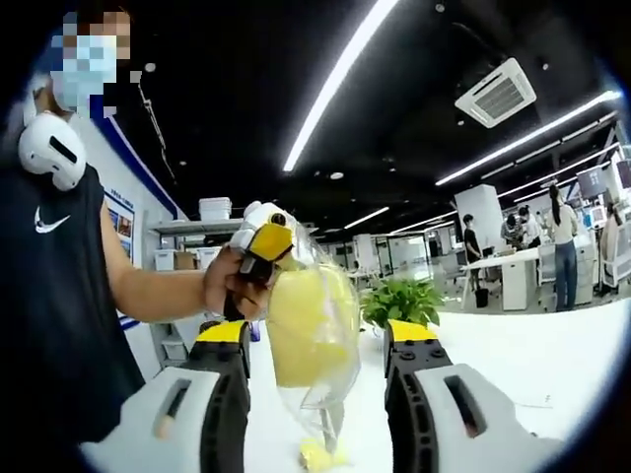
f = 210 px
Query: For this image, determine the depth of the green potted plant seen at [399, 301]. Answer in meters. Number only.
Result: 0.70
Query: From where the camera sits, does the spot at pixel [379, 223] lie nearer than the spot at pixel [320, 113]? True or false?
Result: false
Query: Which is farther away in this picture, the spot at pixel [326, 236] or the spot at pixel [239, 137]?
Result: spot at pixel [326, 236]
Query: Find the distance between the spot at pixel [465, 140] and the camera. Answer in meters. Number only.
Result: 2.36
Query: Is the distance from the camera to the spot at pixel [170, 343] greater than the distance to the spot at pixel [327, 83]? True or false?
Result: true
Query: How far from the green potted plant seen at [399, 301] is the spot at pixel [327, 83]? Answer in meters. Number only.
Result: 1.72
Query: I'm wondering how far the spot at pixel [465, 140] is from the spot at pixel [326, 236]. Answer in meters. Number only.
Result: 4.68
